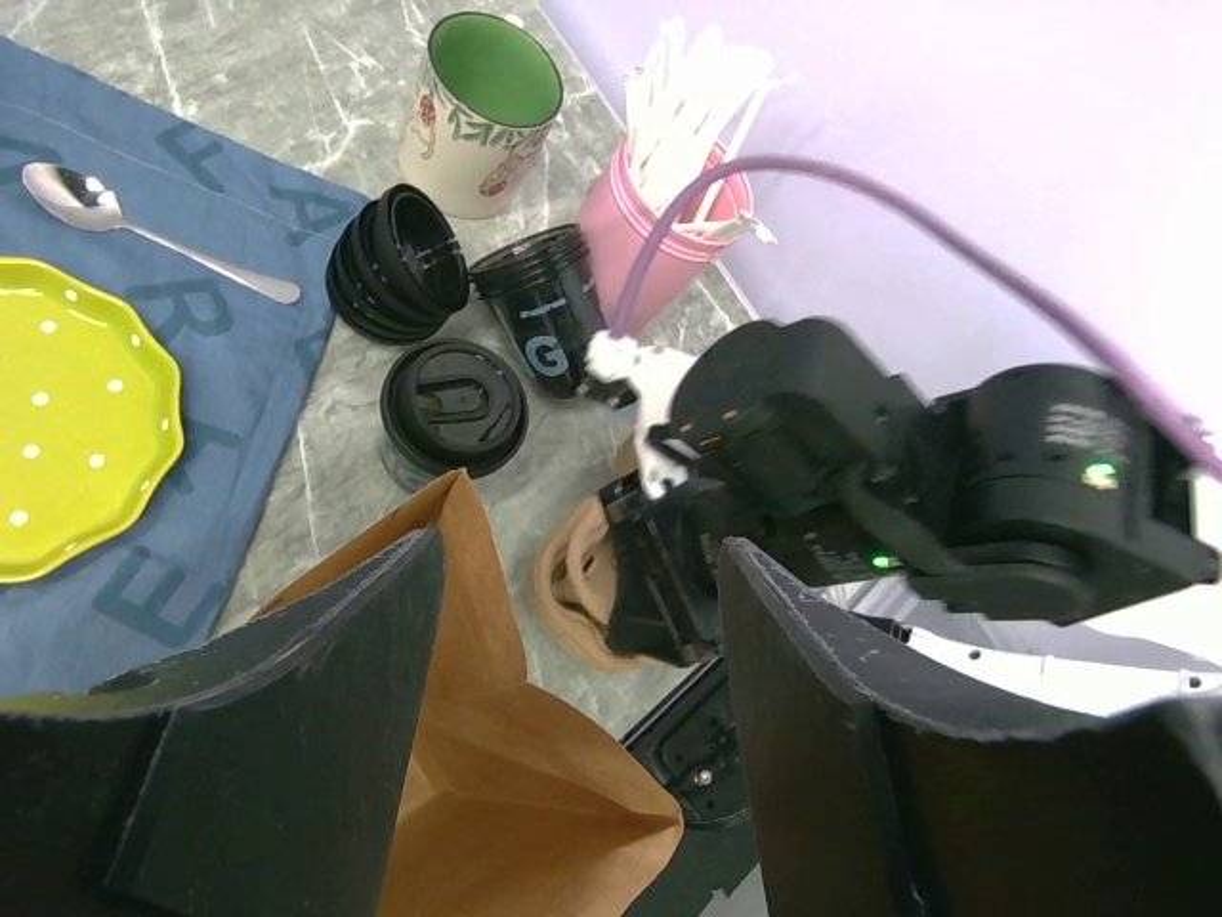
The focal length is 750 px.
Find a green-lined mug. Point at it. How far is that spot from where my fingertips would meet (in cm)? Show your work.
Where the fingertips would meet: pixel (578, 552), depth ≈ 14.9 cm
Green-lined mug: pixel (489, 94), depth ≈ 58.0 cm
Ahead = object depth - fingertip depth = 58.0 - 14.9 = 43.1 cm
Right of the fingertips ≈ -8.7 cm
Down from the fingertips ≈ -30.5 cm
Straight-line distance = sqrt(ahead^2 + right^2 + down^2) = sqrt(43.1^2 + (-8.7)^2 + (-30.5)^2) = 53.5 cm
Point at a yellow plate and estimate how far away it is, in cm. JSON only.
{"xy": [90, 386], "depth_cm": 44.1}
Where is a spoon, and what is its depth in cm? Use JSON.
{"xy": [69, 195], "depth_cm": 46.7}
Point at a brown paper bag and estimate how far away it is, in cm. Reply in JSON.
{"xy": [531, 816], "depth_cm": 28.8}
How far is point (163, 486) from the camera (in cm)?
44.7
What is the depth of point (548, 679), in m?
0.52
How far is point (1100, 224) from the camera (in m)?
0.52
